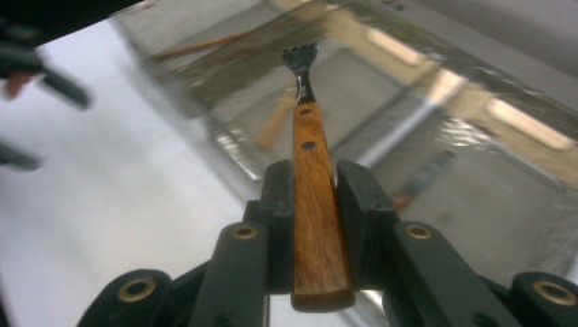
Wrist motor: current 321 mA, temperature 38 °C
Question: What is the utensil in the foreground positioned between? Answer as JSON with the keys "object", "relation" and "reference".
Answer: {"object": "utensil", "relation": "between", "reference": "gripper fingers"}

Question: Who is nearer to the camera, the surface at (100, 19) or the surface at (318, 82)?
Answer: The surface at (318, 82).

Question: depth from camera for the wooden-handled fork @ (312, 205)
Give it in millimeters. Roughly is fine.
Answer: 91mm.

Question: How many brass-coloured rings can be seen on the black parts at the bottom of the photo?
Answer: There are four brass-coloured rings.

Question: Work out how far the surface at (34, 250) is from the camera's viewpoint. Give it in millimeters. Roughly is fine.
Answer: 293mm.

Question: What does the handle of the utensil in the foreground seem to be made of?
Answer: The handle seems to be made of wood.

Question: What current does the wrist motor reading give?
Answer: 321 mA

Question: What depth does the camera see the surface at (526, 85) at in millimeters? Roughly is fine.
Answer: 403mm.

